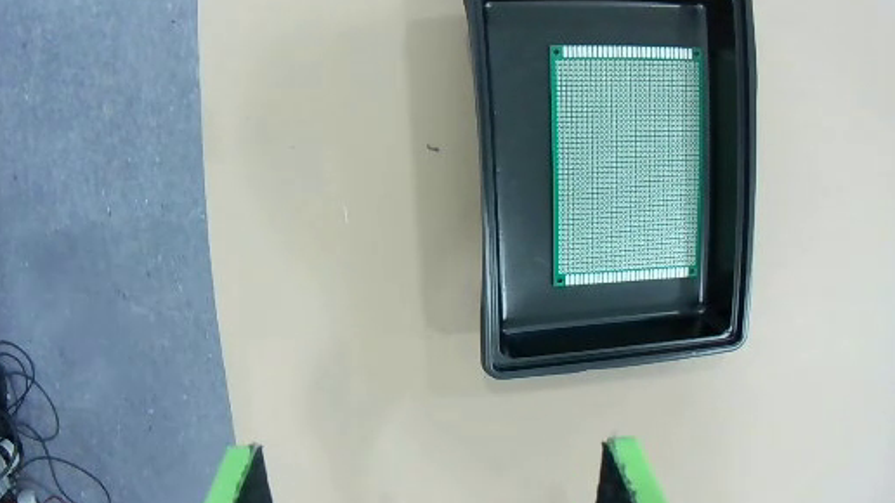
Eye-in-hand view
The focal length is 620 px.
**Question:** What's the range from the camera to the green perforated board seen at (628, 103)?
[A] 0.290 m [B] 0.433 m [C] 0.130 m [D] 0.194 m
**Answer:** A

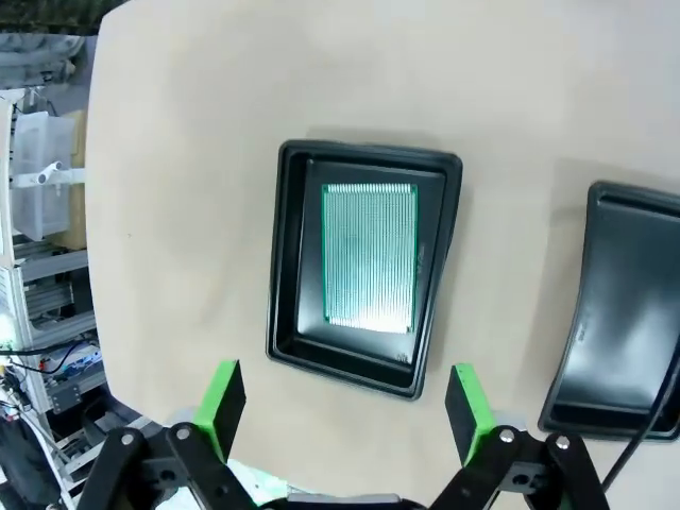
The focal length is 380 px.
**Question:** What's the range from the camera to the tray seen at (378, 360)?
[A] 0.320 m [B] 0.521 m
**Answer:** A

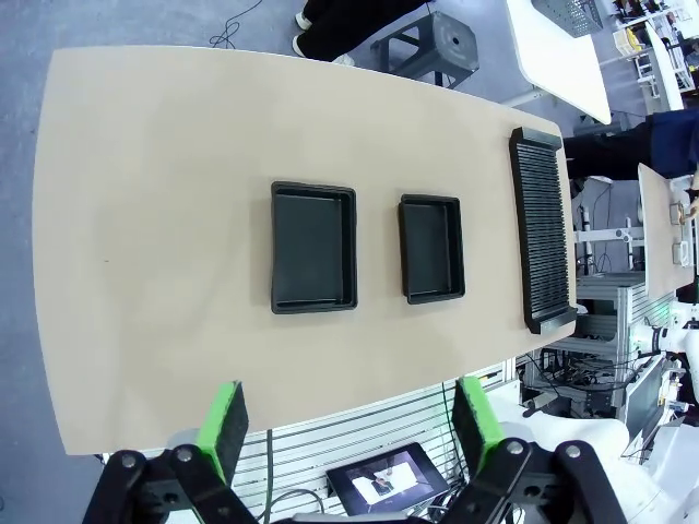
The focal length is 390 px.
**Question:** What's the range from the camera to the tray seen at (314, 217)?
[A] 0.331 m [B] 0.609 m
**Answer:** B

